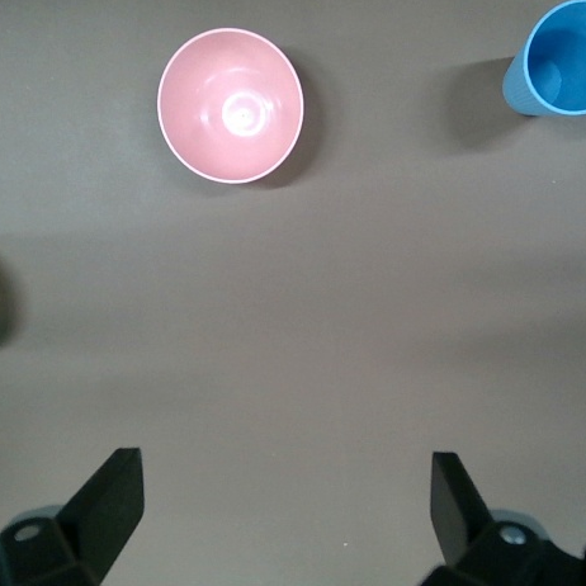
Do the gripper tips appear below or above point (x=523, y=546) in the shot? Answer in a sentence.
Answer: The gripper tips appear above point (x=523, y=546) in the shot.
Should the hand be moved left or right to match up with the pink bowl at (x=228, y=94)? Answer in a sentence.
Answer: To bring the tool in line with the pink bowl at (x=228, y=94), nudge it left.
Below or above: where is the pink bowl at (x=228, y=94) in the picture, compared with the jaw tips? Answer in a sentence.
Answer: In the picture, the pink bowl at (x=228, y=94) is above the jaw tips.
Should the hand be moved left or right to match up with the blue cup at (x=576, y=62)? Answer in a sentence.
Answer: To bring the tool in line with the blue cup at (x=576, y=62), nudge it right.
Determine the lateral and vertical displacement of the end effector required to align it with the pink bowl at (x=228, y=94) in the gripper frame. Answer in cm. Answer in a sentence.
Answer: Aligning the claw with the pink bowl at (x=228, y=94) in the end effector's frame takes 8.0 cm left and 20.8 cm up.
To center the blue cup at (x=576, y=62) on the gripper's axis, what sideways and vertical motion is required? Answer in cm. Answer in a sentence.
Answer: The in-plane displacement from the gripper axis to the blue cup at (x=576, y=62) amounts to 23.9 cm right and 22.4 cm up.
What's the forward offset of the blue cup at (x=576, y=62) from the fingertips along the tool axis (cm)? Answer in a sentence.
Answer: The fingertips would come level with the blue cup at (x=576, y=62) after a forward move of 29.7 cm.
